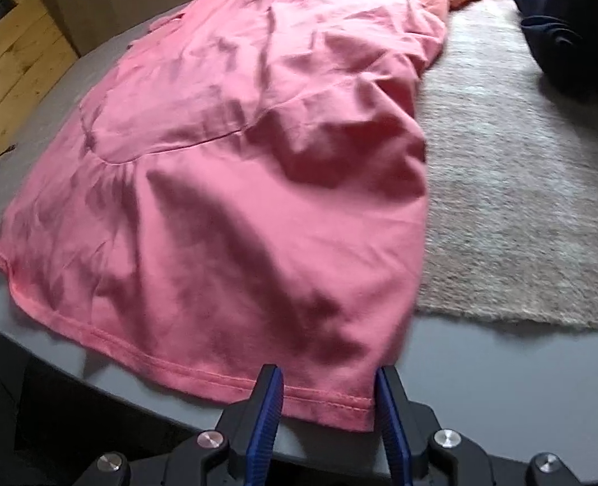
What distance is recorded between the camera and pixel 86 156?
0.27 m

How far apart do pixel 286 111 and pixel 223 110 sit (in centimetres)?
5.7

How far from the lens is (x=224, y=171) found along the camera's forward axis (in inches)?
7.24

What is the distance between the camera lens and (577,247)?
0.386 ft

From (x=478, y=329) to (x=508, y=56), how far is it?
205mm

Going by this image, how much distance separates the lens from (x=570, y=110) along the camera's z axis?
0.16 m

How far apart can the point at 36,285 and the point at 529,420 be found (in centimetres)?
31.4

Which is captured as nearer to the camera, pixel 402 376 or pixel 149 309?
pixel 402 376

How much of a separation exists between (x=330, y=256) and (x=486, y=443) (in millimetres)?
96

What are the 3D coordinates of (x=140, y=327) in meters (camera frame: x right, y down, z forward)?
(-0.080, 0.040, 0.159)

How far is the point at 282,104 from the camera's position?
0.19m

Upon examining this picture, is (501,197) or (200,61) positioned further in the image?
(200,61)

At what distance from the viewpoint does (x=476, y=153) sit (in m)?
0.16

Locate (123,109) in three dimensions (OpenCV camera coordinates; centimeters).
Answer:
(-17.4, -13.6, 29.6)

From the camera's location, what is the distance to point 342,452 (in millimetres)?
111

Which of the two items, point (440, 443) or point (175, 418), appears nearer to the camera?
point (440, 443)

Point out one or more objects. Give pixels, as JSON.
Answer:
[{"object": "wooden board", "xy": [1, 78]}]

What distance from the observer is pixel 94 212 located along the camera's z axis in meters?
0.22
